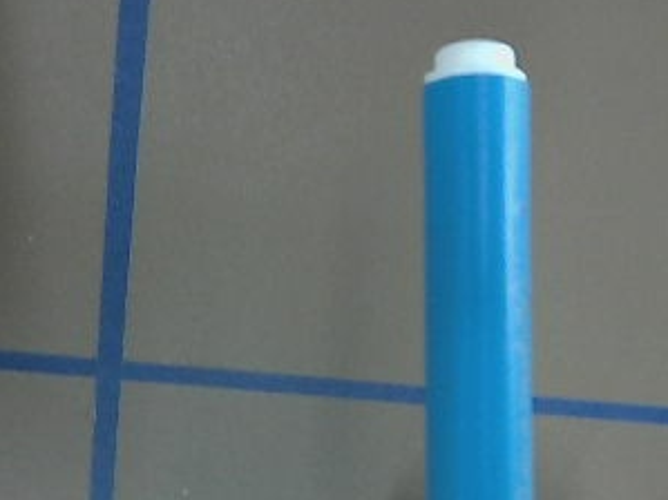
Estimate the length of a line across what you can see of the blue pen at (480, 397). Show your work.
Physical size ~ 1.4 cm
Endpoints: (428, 397), (531, 397)
Apparent size = 531 - 428 = 103 px
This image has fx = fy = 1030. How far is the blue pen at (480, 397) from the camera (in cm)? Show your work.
Depth = focal length * physical size / apparent size = 1030 * 1.4 / 103 = 14.0 cm
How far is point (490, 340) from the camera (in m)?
0.139
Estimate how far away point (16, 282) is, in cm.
40.4
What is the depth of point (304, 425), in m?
0.450
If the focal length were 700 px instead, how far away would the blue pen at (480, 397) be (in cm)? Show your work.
Depth = focal length * physical size / apparent size = 700 * 1.4 / 103 = 9.5 cm
